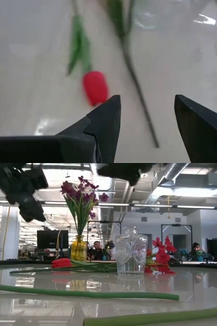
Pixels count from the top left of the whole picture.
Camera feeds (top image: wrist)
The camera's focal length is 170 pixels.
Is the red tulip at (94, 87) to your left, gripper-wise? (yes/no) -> Yes
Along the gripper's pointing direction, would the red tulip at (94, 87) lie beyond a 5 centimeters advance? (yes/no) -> Yes
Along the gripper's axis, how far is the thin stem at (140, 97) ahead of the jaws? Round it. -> 13 centimeters
